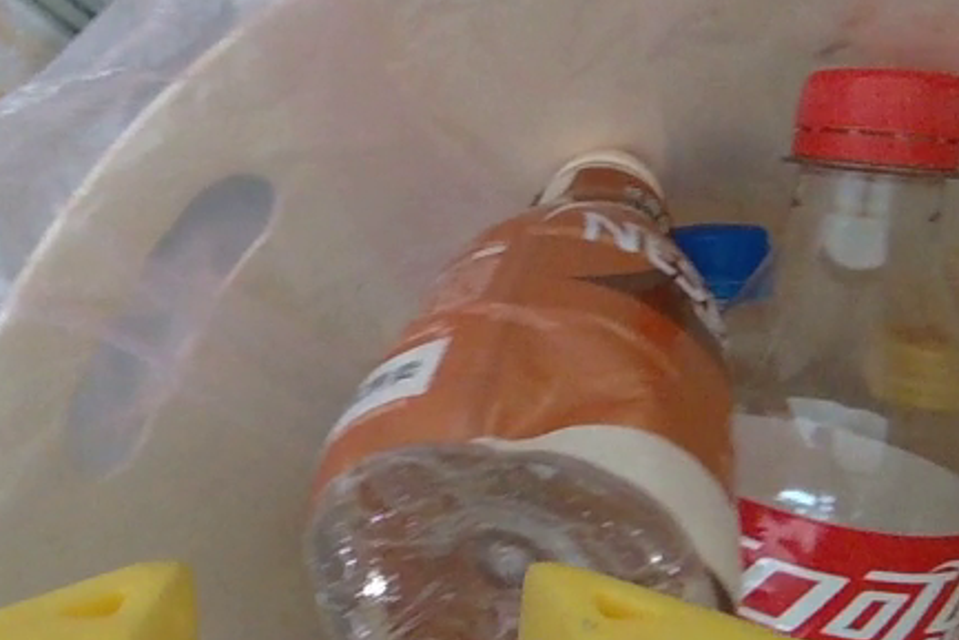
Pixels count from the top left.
<question>In image terms, is the red-capped cola bottle seen at (869, 417) left of the end effector?</question>
<answer>no</answer>
<question>From the wrist camera view, how far is the orange-labelled bottle seen at (548, 373) from the fingertips (millimetres)? Leave out the unit.</question>
<answer>45</answer>
<question>How far is it, along the gripper's heading, from the fingertips to the red-capped cola bottle seen at (869, 417) (millimetres)? Leave out the unit.</question>
<answer>62</answer>
